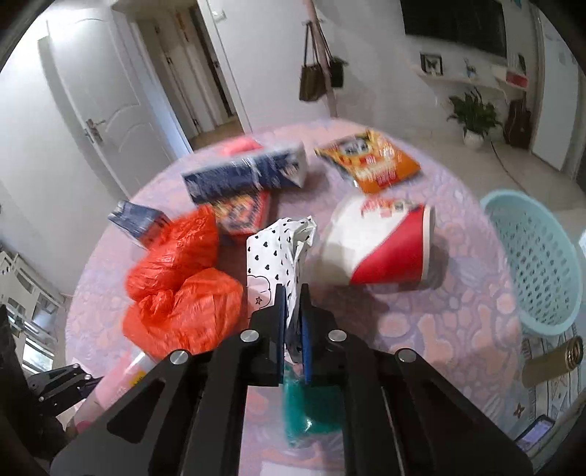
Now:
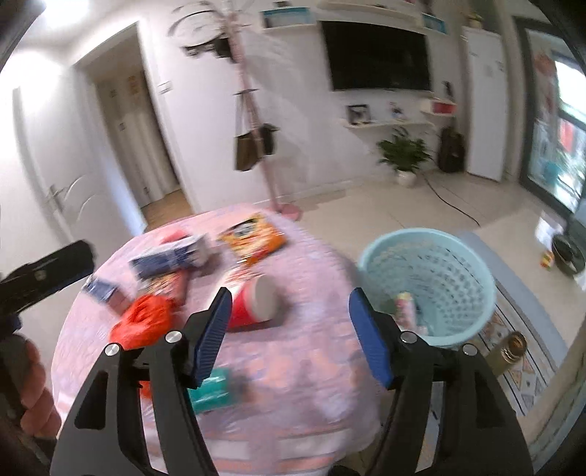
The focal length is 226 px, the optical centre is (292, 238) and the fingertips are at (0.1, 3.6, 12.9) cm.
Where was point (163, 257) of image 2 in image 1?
[239, 171]
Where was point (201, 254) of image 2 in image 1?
[300, 170]
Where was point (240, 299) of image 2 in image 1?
[405, 236]
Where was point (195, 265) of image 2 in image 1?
[294, 183]
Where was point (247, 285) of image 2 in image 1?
[417, 213]
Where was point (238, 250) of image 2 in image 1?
[354, 172]
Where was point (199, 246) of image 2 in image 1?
[299, 158]
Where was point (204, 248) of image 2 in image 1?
[303, 163]
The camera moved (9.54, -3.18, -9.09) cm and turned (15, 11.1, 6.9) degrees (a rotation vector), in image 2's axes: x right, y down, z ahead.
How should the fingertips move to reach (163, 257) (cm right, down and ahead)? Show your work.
In image 1: (239, 171)
Lens distortion: too large to triangulate
Depth by eye ~ 29.0 cm
Right of the camera ~ -18.9 cm
Down from the camera ~ 2.9 cm
Offset = (right, down, depth) - fingertips = (-18.9, 2.9, 29.0) - (0.1, 3.6, 12.9) = (-19.0, -0.7, 16.1) cm
Is that point where the fingertips would close? no
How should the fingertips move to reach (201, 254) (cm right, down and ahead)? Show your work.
In image 1: (300, 170)
Lens distortion: too large to triangulate
Depth by eye ~ 30.7 cm
Right of the camera ~ -13.1 cm
Down from the camera ~ 2.3 cm
Offset = (right, down, depth) - fingertips = (-13.1, 2.3, 30.7) - (0.1, 3.6, 12.9) = (-13.2, -1.3, 17.8) cm
Is that point where the fingertips would close? no
